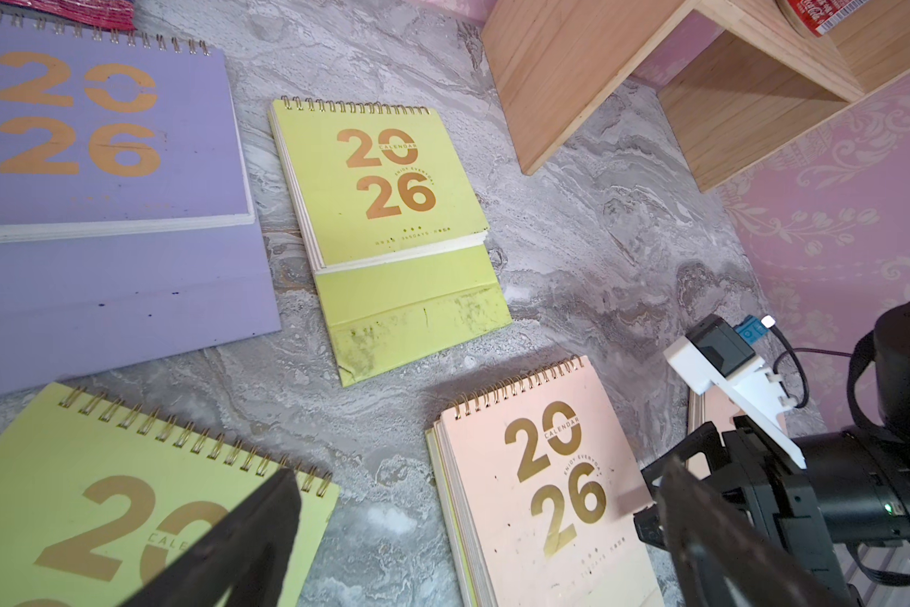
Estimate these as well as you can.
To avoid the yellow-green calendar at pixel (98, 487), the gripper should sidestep right.
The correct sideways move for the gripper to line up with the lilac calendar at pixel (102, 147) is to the left.
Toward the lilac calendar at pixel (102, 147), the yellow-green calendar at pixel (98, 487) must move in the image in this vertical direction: up.
